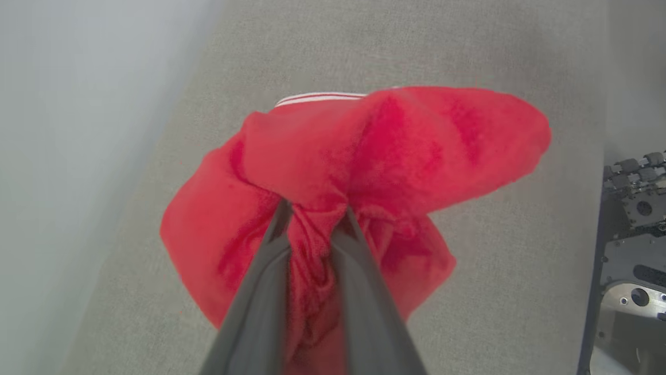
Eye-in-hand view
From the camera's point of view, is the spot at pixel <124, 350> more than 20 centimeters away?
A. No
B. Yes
B. Yes

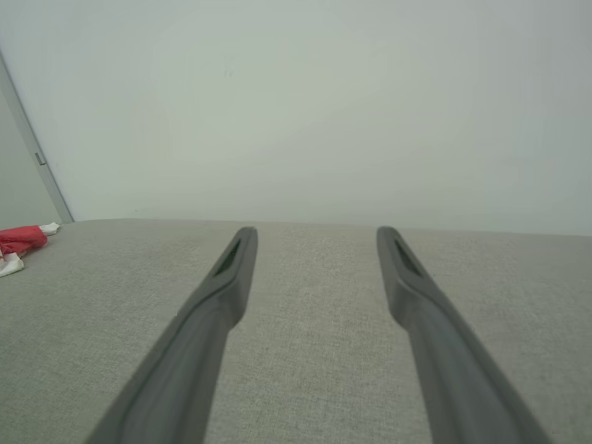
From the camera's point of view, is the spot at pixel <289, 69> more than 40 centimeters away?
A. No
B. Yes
B. Yes

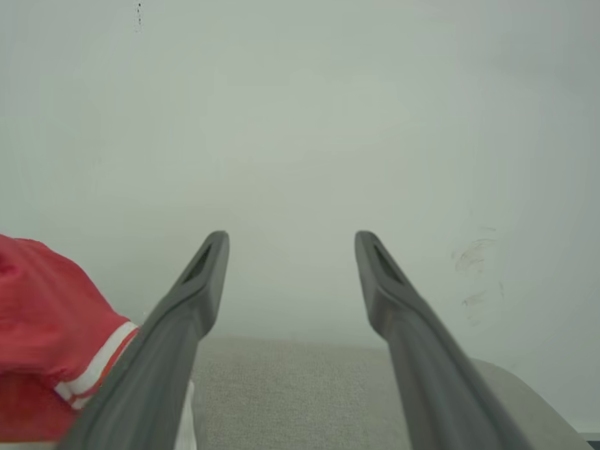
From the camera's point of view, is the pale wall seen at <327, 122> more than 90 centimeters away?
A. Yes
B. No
B. No

